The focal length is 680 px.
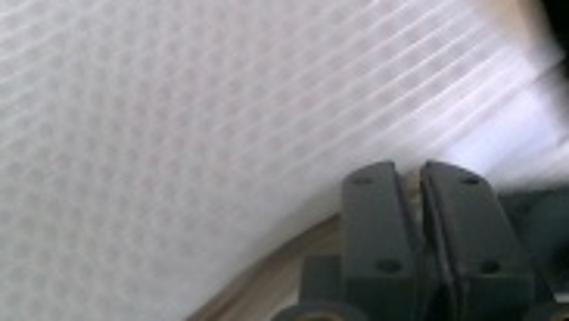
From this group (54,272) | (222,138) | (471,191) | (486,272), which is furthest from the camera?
(222,138)

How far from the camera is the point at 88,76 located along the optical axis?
0.132 meters

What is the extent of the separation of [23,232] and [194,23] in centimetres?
5.6

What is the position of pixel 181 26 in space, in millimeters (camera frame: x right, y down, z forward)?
(-21, -28, 146)

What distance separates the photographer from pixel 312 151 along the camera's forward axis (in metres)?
0.155

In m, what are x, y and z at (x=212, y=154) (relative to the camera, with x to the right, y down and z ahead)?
(-0.015, -0.001, 0.146)

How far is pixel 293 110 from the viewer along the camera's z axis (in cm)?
15.5

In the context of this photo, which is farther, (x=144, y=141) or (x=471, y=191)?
(x=144, y=141)

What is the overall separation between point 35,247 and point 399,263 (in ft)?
0.231

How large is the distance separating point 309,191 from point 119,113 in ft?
0.149

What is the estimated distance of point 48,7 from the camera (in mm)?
128

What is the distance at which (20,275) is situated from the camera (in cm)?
11.9

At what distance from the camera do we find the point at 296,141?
154mm

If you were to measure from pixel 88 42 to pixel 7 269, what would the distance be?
44 millimetres

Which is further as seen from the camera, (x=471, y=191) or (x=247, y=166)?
(x=247, y=166)

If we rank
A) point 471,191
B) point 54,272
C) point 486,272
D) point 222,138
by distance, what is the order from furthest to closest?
point 222,138, point 54,272, point 471,191, point 486,272

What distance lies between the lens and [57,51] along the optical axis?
12.8 cm

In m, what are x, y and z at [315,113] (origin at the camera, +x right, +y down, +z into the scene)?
(0.008, -0.011, 0.156)

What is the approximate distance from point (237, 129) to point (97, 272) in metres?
0.043

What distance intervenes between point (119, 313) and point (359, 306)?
0.067 meters

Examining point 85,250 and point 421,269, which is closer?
point 421,269

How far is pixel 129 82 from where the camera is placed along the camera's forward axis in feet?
0.451

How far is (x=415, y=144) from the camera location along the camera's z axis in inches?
6.16
